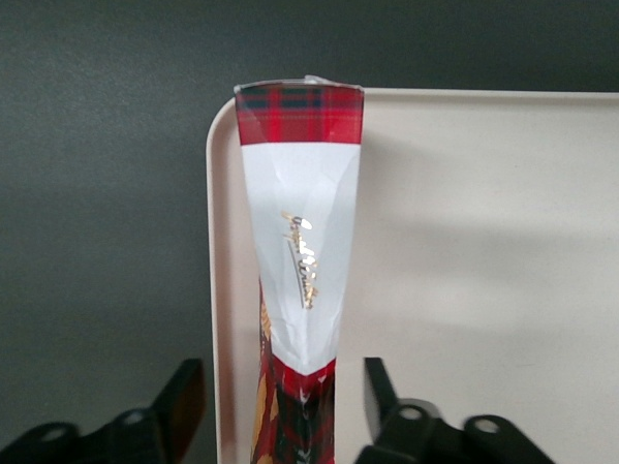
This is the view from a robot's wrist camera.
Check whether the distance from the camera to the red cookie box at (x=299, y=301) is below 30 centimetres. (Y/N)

Y

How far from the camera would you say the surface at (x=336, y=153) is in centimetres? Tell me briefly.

About 12.3 centimetres.

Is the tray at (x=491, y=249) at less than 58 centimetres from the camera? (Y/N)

Y

